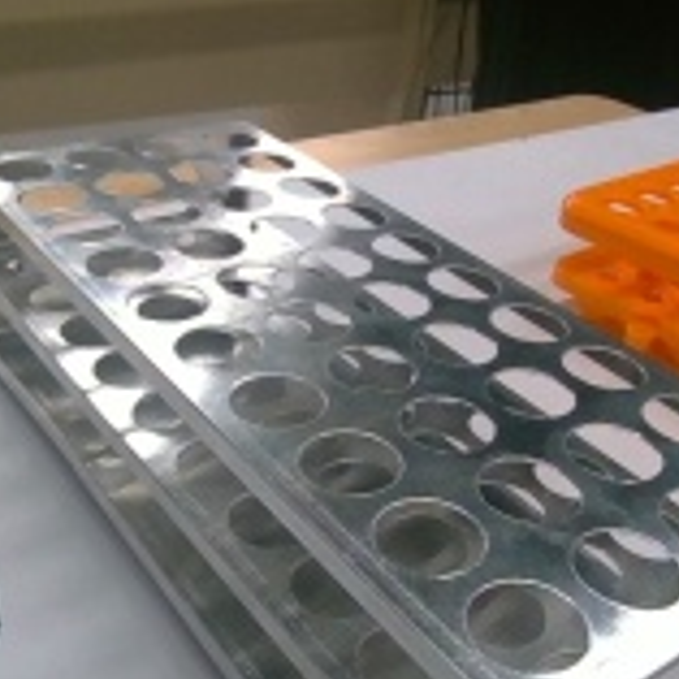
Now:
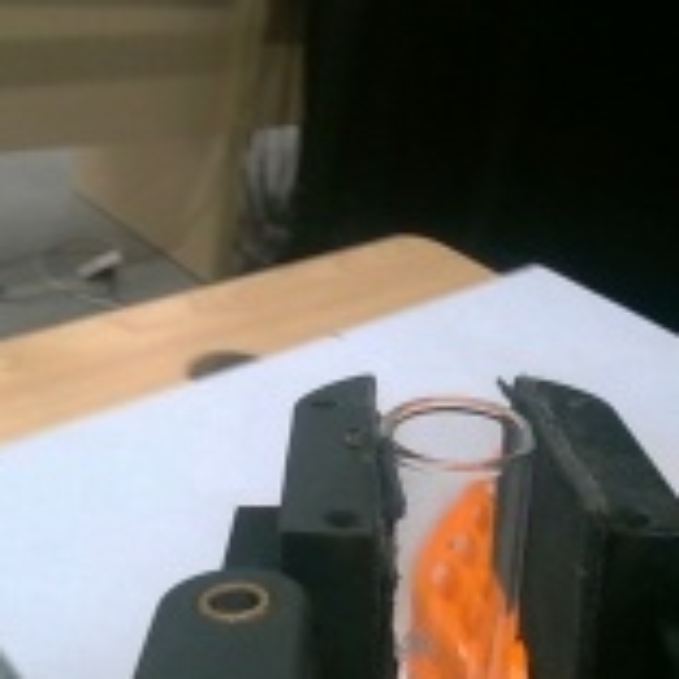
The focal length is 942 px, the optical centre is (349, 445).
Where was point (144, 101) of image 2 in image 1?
[331, 61]
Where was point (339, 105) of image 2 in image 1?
[515, 43]
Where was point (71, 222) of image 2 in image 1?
hidden
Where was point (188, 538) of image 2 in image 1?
hidden
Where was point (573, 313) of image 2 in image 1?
out of view
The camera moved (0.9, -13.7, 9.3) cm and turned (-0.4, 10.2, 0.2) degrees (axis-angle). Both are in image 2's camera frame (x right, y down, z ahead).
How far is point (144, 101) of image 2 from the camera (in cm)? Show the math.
In image 1: (331, 61)
Lens distortion: small
With the camera's turn undone = (331, 61) rotated by (0.4, -10.2, -0.2) degrees = (159, 46)
Parallax in y = 46 - 101 = -55 px
Pixels from centre = 46 - 445 = -399 px
Depth = (focal length * move down - pixels from centre * move ahead) / parallax = (942 * (-13.7) - (-399) * 9.3) / (-55) = (-12905.4 - (-3710.7)) / (-55) = -9194.7 / (-55) = 167.2 cm
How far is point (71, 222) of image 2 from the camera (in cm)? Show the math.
In image 1: hidden, so can't triangulate
Depth: about 208.2 cm
